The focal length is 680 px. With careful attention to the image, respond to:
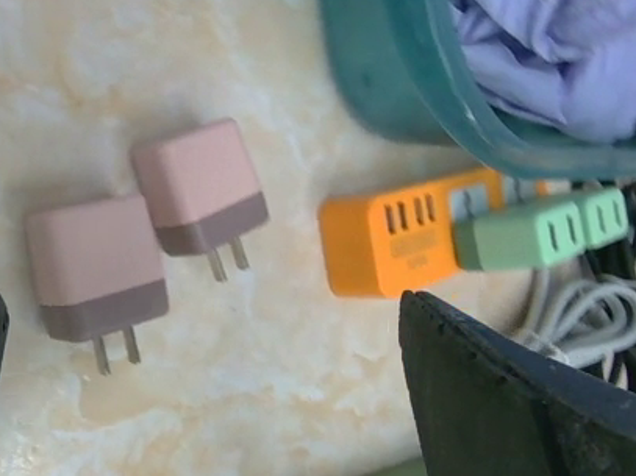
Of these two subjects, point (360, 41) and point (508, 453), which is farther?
point (360, 41)

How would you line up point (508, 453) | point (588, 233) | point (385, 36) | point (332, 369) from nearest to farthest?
point (508, 453) < point (385, 36) < point (332, 369) < point (588, 233)

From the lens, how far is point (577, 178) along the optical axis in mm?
338

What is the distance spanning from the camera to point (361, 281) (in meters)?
0.32

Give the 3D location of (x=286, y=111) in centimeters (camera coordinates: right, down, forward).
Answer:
(-1.6, -6.0, 31.9)

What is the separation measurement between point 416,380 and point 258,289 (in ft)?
0.55

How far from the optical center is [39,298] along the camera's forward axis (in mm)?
221

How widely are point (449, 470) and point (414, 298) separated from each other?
35 mm

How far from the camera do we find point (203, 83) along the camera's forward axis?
0.938 ft

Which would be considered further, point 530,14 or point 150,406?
point 530,14

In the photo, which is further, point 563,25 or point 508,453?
point 563,25

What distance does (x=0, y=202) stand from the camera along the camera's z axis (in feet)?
0.73

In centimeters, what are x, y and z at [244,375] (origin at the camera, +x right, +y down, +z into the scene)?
(-3.3, 6.0, 29.7)

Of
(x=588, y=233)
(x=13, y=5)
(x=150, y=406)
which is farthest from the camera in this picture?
(x=588, y=233)

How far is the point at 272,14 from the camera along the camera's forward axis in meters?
0.32

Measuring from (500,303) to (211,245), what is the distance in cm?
24.2

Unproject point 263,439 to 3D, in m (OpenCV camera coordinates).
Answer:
(-0.025, 0.090, 0.303)

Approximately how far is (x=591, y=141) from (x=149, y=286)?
1.071 feet

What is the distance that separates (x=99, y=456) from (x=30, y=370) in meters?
0.04

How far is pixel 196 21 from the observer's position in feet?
0.93

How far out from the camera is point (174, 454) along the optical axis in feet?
0.88

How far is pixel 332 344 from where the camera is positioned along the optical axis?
13.20 inches

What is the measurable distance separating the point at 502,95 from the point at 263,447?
0.782 ft
